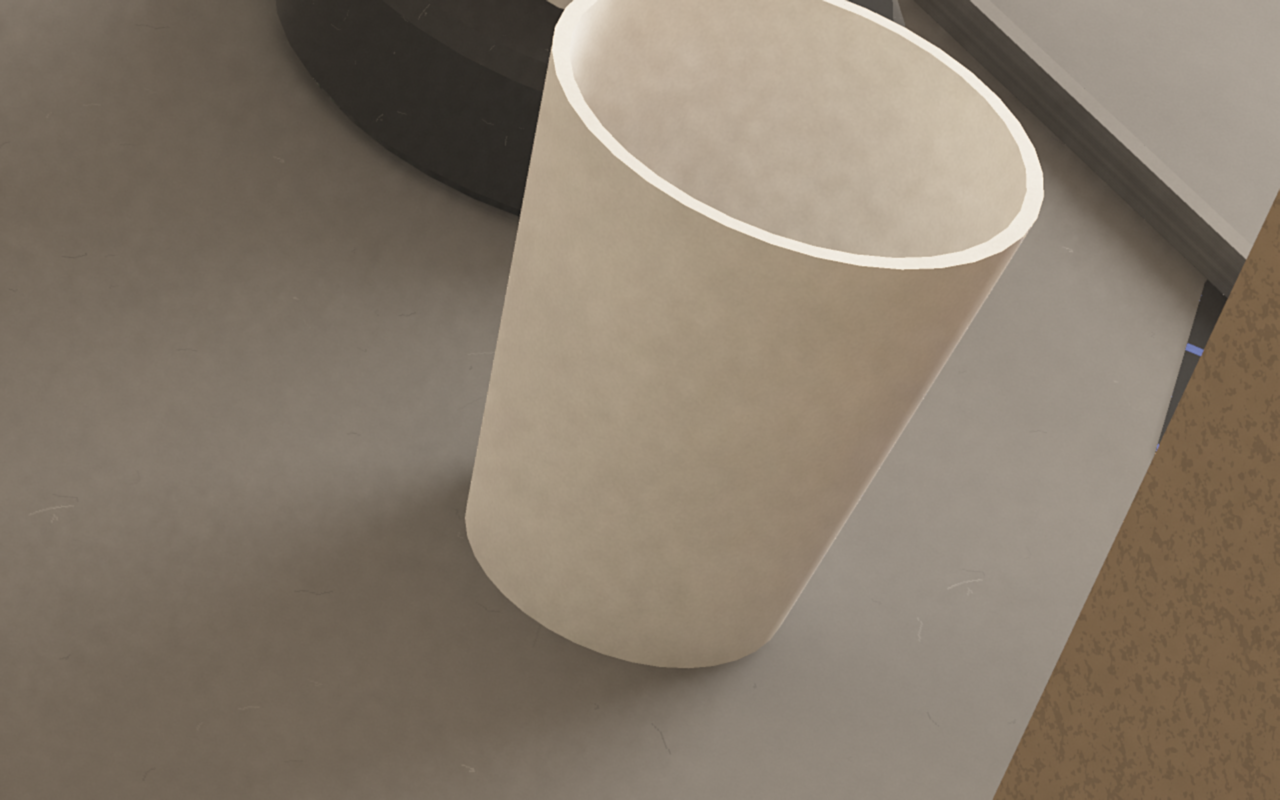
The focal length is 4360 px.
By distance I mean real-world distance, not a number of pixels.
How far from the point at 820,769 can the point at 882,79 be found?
122 mm

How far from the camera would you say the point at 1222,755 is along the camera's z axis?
56.6cm

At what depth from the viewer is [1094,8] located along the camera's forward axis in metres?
1.008

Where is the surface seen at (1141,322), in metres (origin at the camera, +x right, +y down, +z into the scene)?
(0.105, -0.016, 0.909)

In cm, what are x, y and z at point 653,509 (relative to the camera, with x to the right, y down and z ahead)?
(0.2, 1.9, 74.0)

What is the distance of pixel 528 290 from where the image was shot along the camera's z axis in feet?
2.425

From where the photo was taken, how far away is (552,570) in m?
0.757

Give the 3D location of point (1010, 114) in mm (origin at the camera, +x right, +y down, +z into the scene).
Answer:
(64, -50, 756)

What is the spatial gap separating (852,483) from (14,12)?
0.730 ft

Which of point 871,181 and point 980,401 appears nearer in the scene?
point 871,181

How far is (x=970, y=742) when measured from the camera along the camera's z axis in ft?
2.545

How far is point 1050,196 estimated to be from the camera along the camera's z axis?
0.939 meters

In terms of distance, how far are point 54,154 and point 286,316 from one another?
5.9cm

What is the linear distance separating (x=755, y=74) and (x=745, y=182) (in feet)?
0.069

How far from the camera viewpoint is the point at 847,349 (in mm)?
716

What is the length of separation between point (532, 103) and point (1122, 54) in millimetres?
196

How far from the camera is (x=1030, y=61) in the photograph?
3.162 ft

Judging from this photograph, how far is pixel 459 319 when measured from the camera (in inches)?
32.80

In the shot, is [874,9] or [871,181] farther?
[874,9]

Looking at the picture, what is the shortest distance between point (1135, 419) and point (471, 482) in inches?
6.43
